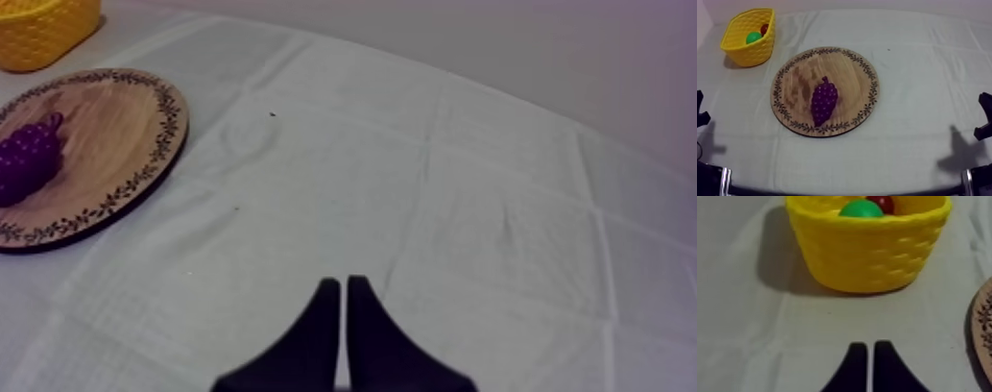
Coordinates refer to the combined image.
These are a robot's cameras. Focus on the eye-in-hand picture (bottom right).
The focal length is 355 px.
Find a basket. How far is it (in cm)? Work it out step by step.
Position in the image: (866, 250)
Opposite edges: (788, 210), (941, 230)
Apparent size = sqrt((941 - 788)**2 + (230 - 210)**2) = 154 px
True size ~ 17.2 cm
Distance from the camera = focal length * true size / apparent size = 355 * 17.2 / 154 = 39.6 cm
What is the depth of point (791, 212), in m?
0.375
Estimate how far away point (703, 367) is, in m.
0.336
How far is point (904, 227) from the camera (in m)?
0.369
